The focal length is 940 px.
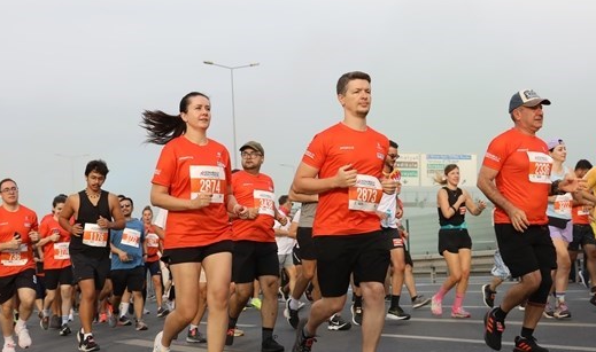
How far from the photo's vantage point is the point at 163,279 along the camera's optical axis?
21965 millimetres

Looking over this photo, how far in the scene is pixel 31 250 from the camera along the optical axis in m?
11.2

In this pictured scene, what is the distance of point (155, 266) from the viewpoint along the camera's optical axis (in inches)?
681

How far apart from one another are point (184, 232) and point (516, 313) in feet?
21.4

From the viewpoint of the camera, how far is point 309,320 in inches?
271

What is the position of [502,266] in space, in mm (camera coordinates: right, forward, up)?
(2931, 13450, -1302)

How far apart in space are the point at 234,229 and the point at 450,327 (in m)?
2.85

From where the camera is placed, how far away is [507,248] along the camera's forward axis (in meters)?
7.71

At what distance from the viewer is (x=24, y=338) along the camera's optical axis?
10776 millimetres

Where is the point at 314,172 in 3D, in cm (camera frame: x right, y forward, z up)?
(11, 657, 2)

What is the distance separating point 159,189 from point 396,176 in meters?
4.78

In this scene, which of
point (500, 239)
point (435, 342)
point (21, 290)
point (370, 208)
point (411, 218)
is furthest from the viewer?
point (411, 218)

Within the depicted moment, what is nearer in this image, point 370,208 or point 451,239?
point 370,208

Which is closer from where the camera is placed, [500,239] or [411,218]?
[500,239]

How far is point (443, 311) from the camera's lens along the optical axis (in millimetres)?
13518

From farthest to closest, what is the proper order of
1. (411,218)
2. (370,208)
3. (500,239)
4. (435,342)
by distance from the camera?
(411,218) > (435,342) > (500,239) > (370,208)

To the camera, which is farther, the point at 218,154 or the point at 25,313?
the point at 25,313

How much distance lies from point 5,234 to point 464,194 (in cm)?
582

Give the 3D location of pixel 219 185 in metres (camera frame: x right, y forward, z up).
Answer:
(-0.58, 6.99, -0.07)

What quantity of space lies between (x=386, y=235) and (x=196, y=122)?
5.40 ft

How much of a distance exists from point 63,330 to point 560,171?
7232 millimetres

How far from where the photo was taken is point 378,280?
21.5 ft

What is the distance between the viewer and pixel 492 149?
778 centimetres
